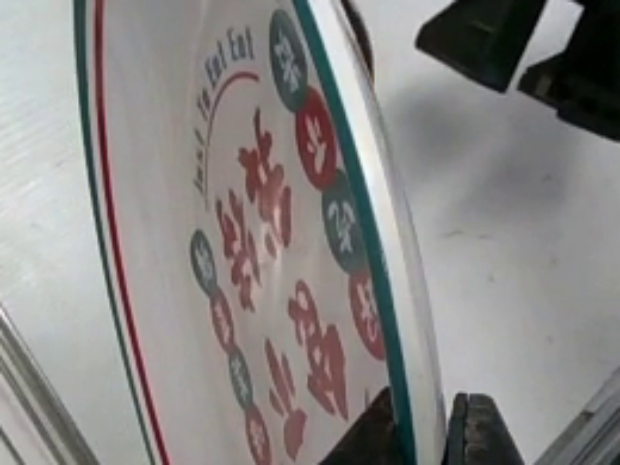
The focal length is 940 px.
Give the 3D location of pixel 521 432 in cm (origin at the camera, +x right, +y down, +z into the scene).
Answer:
(12.9, 12.3, 55.8)

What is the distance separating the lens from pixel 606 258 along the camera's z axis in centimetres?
61.1

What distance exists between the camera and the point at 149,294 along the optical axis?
27.4 cm

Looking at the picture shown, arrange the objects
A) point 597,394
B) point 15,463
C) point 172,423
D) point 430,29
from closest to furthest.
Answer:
point 172,423
point 15,463
point 430,29
point 597,394

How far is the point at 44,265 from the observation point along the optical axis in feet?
1.57

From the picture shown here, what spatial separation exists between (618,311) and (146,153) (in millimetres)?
435

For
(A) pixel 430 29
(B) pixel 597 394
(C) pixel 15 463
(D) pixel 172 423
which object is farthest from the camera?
(B) pixel 597 394

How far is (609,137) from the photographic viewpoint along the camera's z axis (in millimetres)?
459

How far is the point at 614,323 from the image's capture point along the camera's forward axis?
1.976 ft

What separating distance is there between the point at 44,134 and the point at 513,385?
0.30 metres

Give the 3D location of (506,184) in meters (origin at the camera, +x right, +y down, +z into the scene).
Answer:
(0.126, -0.031, 0.591)

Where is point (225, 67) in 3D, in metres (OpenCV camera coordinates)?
(-0.016, -0.033, 0.200)

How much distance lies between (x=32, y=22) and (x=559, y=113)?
26.6 centimetres

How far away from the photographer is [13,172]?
48.4 cm

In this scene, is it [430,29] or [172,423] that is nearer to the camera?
[172,423]

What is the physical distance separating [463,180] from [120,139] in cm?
34.8

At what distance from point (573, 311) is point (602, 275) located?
36mm

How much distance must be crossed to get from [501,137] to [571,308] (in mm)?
120

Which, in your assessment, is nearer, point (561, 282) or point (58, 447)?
point (58, 447)

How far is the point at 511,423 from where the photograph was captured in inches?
21.97

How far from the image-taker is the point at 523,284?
0.58 meters

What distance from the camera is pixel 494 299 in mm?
571

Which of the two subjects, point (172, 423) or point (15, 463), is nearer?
point (172, 423)
